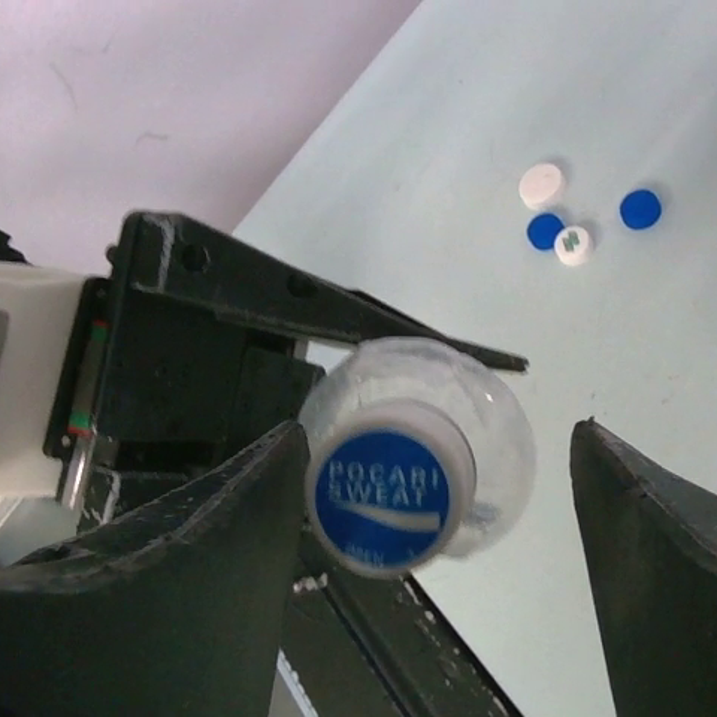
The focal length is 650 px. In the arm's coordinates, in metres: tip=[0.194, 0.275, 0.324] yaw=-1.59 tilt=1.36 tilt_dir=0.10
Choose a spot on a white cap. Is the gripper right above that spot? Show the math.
White cap: at (393, 463)
Where the gripper would land: (689, 576)
Gap right in the picture: about 0.009 m, after correcting for the viewing angle (in raw pixels, the point is left of the landing spot)
Gap up in the picture: about -0.016 m, after correcting for the viewing angle (in raw pixels, the point is above the landing spot)
Picture right, in the arm's axes = (cos(yaw), sin(yaw)) = (cos(-1.59), sin(-1.59)) = (-0.019, -1.000)
Picture up, in the arm's axes = (-sin(yaw), cos(yaw)) = (1.000, -0.019)
Move = gap right * picture right + gap up * picture up = 0.009 * (-0.019, -1.000) + (-0.016) * (1.000, -0.019) = (-0.016, -0.009) m
Goal = tip + move = (0.194, 0.275) + (-0.016, -0.009) = (0.178, 0.266) m
Length of the move = sqrt((-0.016)^2 + (-0.009)^2) = 0.018 m
Lined up (within 0.02 m)? 0.018 < 0.02, so yes
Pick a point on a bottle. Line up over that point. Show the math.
Bottle: at (414, 421)
Where the gripper would land: (689, 576)
Gap right in the picture: about 0.013 m, after correcting for the viewing angle (in raw pixels, the point is left of the landing spot)
Gap up in the picture: about -0.008 m, after correcting for the viewing angle (in raw pixels, the point is above the landing spot)
Picture right, in the arm's axes = (cos(yaw), sin(yaw)) = (cos(-1.59), sin(-1.59)) = (-0.019, -1.000)
Picture up, in the arm's axes = (-sin(yaw), cos(yaw)) = (1.000, -0.019)
Move = gap right * picture right + gap up * picture up = 0.013 * (-0.019, -1.000) + (-0.008) * (1.000, -0.019) = (-0.008, -0.013) m
Goal = tip + move = (0.194, 0.275) + (-0.008, -0.013) = (0.186, 0.262) m
Length of the move = sqrt((-0.008)^2 + (-0.013)^2) = 0.015 m
Lined up before moving (within 0.02 m)? 0.015 < 0.02, so yes
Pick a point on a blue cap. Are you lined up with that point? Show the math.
Blue cap: at (638, 208)
Where the gripper would land: (689, 576)
Gap right in the picture: about 0.008 m, after correcting for the viewing angle (in raw pixels, the point is left of the landing spot)
Gap up in the picture: about 0.271 m
Picture right, in the arm's axes = (cos(yaw), sin(yaw)) = (cos(-1.59), sin(-1.59)) = (-0.019, -1.000)
Picture up, in the arm's axes = (-sin(yaw), cos(yaw)) = (1.000, -0.019)
Move = gap right * picture right + gap up * picture up = 0.008 * (-0.019, -1.000) + 0.271 * (1.000, -0.019) = (0.271, -0.013) m
Goal = tip + move = (0.194, 0.275) + (0.271, -0.013) = (0.465, 0.262) m
Length of the move = sqrt(0.271^2 + (-0.013)^2) = 0.271 m
Lined up (within 0.02 m)? 0.271 >= 0.02, so no
